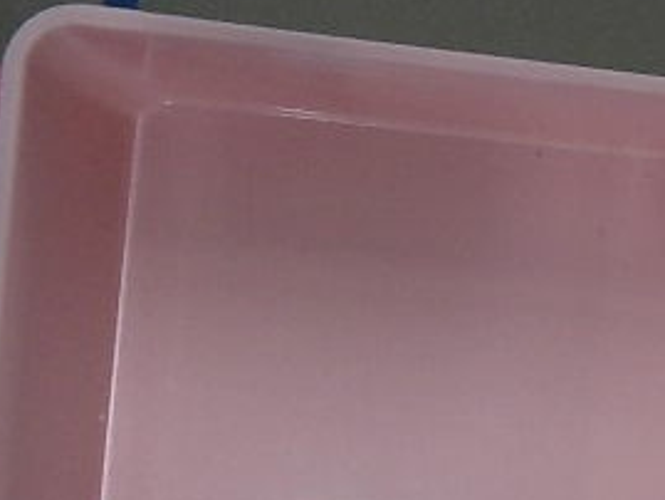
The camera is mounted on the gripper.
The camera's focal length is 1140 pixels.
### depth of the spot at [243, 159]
349 mm

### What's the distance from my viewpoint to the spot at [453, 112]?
318 mm

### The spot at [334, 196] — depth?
350 mm

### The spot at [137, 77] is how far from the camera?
311 mm

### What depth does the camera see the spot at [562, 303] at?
352 mm

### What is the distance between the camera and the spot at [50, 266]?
284 mm

